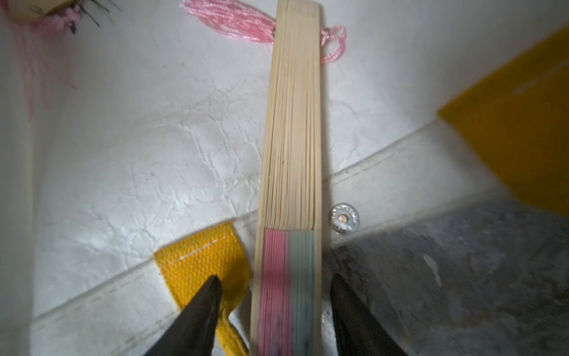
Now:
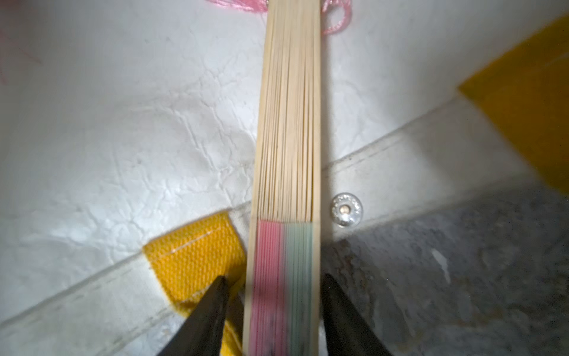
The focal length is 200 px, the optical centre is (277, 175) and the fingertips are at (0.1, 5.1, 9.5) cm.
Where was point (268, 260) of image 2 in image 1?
[274, 265]
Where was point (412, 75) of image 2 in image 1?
[400, 98]
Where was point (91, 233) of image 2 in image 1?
[108, 240]
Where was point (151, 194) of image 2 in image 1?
[162, 205]
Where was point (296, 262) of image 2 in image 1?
[300, 267]
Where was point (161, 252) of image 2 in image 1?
[170, 258]
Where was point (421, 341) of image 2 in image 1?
[415, 341]
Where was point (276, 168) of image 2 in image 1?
[282, 182]
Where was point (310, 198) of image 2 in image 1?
[312, 208]
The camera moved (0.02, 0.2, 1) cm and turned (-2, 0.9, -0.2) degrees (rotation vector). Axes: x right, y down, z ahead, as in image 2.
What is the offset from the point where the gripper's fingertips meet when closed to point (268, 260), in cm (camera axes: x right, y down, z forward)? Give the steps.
Match in image 1: (274, 265)
Lens distortion: small
Corrected for the turn = (274, 265) rotated by (2, -0.9, 0.2) degrees = (271, 257)
Disparity in x = 271 - 268 = 3 px, too small to triangulate
Estimated depth ≈ 7.9 cm
Right of the camera ≈ -0.4 cm
Down from the camera ≈ 3.1 cm
From the fingertips = (right, down, depth) - fingertips = (-0.4, 3.1, 7.9) - (0.1, 5.1, 9.5) = (-0.5, -2.0, -1.6) cm
Would the fingertips close on that exact spot? no
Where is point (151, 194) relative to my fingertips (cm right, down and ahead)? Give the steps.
Match in image 1: (162, 205)
Lens distortion: small
Corrected for the turn = (162, 205) rotated by (2, -0.9, 0.2) degrees = (158, 198)
Disparity in x = 158 - 151 = 7 px, too small to triangulate
Estimated depth ≈ 10.7 cm
Right of the camera = (x - centre x) × depth / focal length = (151 - 277) × 10.7 / 200 = -6.7 cm
Down from the camera = (y - centre y) × depth / focal length = (194 - 175) × 10.7 / 200 = 1.0 cm
From the fingertips = (right, down, depth) - fingertips = (-6.7, 1.0, 10.7) - (0.1, 5.1, 9.5) = (-6.8, -4.1, 1.2) cm
Would the fingertips close on that exact spot? no
